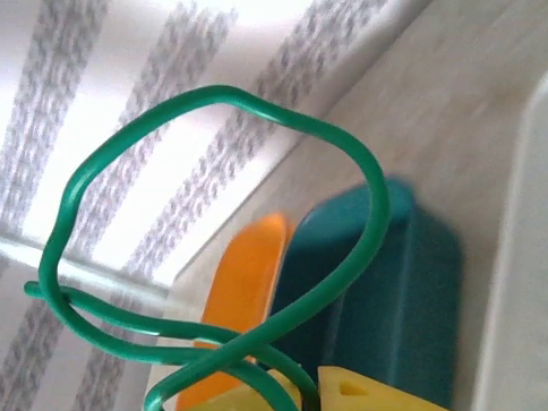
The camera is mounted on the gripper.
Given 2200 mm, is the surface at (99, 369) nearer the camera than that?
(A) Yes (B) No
A
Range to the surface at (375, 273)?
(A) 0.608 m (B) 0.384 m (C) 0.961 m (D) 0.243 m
B
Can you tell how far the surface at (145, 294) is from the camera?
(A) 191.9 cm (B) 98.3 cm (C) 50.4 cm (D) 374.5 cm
B
